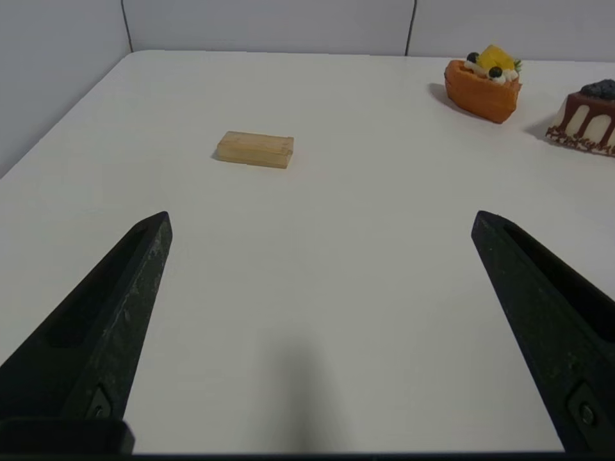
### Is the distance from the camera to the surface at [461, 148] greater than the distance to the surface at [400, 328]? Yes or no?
Yes.

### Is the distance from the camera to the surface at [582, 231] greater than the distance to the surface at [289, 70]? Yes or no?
No.

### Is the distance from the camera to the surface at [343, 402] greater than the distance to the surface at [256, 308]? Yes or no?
No.

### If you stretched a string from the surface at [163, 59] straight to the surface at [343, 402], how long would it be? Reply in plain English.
The estimated distance from the surface at [343, 402] to the surface at [163, 59] is 52.8cm.

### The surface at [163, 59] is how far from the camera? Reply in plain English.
As far as I can tell, the surface at [163, 59] is 56.0cm from the camera.

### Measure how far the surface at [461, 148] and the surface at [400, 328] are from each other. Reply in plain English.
A straight line from the surface at [461, 148] to the surface at [400, 328] would be 23.1cm long.

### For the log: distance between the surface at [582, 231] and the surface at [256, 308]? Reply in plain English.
The surface at [582, 231] and the surface at [256, 308] are 24.6cm apart.

